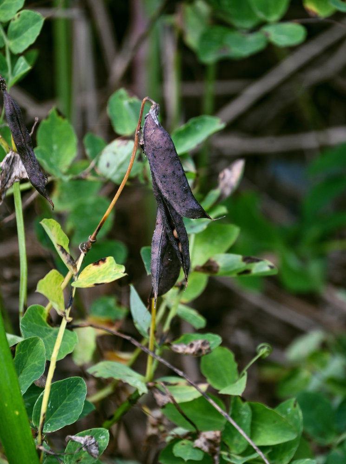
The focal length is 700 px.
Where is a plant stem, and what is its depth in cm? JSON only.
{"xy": [21, 248], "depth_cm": 25.3}
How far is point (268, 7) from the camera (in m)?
0.366
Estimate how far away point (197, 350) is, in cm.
25.5
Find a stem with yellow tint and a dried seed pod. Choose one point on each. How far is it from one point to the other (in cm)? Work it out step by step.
Stem with yellow tint: at (151, 342), depth ~ 25.7 cm
Dried seed pod: at (168, 168), depth ~ 21.9 cm
Difference in the image plane ~ 6.1 cm
Depth difference = 25.7 - 21.9 = 3.8 cm
Total distance = sqrt(difference in the image plane**2 + depth difference**2) = sqrt(6.1**2 + 3.8**2) = 7.2 cm
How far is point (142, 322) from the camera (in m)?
0.264
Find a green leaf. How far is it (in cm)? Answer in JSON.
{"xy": [237, 266], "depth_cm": 27.3}
